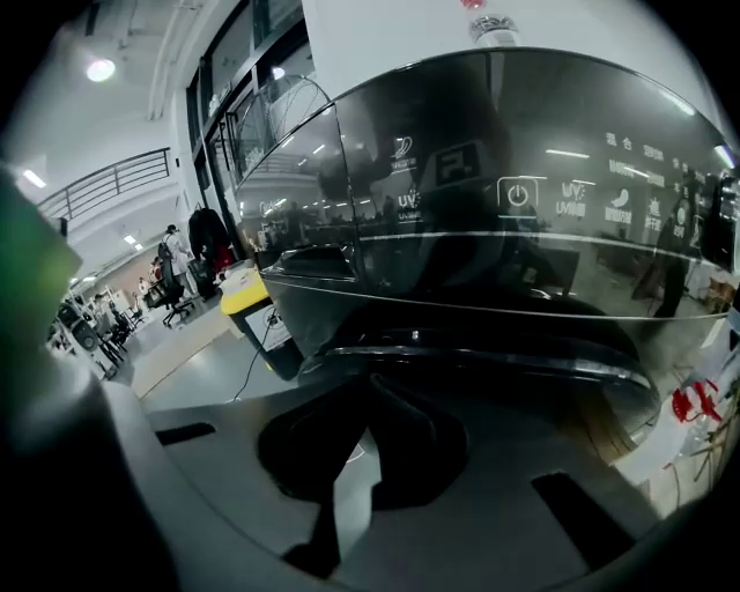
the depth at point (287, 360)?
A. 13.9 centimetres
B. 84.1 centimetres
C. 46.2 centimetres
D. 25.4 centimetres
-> B
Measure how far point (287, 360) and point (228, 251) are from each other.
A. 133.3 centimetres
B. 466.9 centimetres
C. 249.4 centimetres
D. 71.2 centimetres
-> C
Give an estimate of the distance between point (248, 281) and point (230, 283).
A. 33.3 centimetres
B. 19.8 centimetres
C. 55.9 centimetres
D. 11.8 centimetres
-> A
